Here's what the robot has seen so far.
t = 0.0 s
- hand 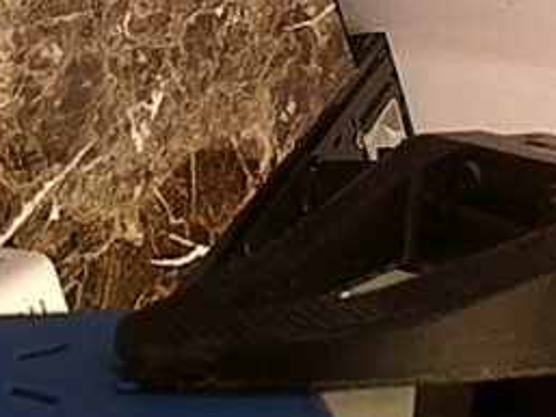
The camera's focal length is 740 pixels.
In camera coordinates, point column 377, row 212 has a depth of 5.0 inches.
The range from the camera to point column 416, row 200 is 5.1 inches.
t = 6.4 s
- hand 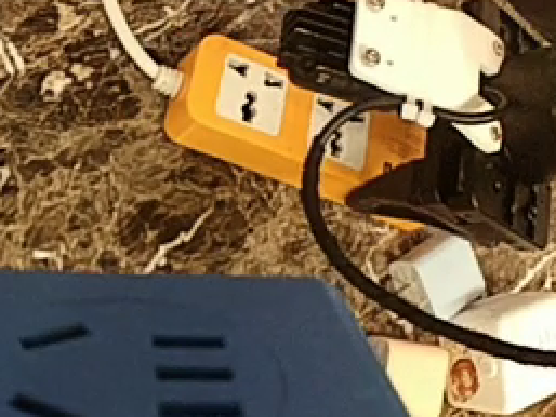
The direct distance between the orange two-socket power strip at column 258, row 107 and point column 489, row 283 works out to 7.8 inches.
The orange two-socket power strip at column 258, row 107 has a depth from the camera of 14.0 inches.
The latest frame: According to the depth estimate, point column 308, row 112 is 14.5 inches from the camera.
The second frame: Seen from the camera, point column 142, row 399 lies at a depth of 2.6 inches.
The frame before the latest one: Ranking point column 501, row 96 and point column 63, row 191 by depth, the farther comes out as point column 501, row 96.
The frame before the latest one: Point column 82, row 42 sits 16.0 inches from the camera.
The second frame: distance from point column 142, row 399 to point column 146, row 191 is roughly 11.7 inches
